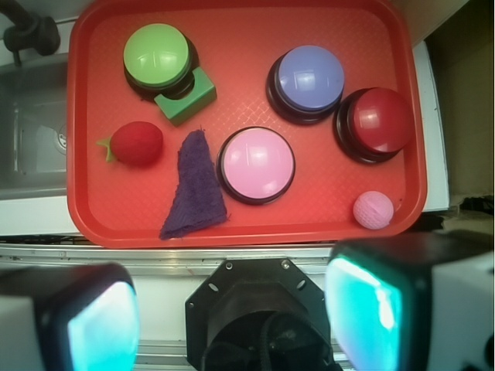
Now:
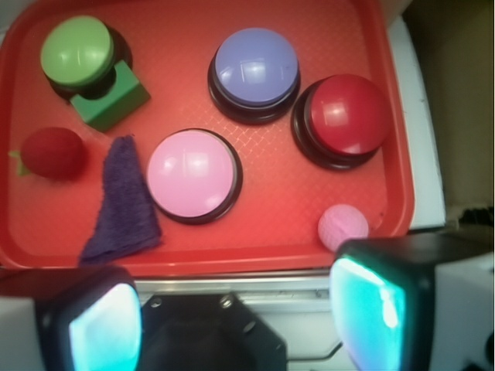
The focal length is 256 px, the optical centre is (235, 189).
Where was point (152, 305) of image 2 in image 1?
[227, 267]
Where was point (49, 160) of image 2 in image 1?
[138, 149]
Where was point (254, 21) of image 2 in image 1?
[304, 35]
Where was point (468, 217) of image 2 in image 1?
[466, 204]
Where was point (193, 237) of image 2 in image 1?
[253, 215]
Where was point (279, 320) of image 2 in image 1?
[320, 280]
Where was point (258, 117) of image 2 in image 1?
[308, 119]
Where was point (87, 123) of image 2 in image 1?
[169, 119]
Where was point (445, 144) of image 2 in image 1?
[452, 145]
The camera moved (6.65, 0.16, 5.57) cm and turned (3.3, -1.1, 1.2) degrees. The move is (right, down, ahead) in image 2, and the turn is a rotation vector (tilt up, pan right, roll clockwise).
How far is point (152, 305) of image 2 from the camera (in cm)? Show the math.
Same point in image 1: (227, 267)
Lens distortion: small
Without the rotation = (227, 267) rotated by (-3.3, 1.1, -1.2) degrees = (234, 283)
Shift in x = 234 − 152 = 82 px
Pixels from centre = 234 − 235 = -1 px
Depth = (focal length × move right − pixels from centre × move ahead) ÷ shift = (256 × 6.65 − (-1) × 5.57) ÷ 82 = (1702.4 − (-5.57)) ÷ 82 = 1707.97 ÷ 82 = 20.8 cm
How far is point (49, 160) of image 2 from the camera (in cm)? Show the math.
Same point in image 1: (138, 149)
Lens distortion: too large to triangulate
Depth ≈ 21.5 cm
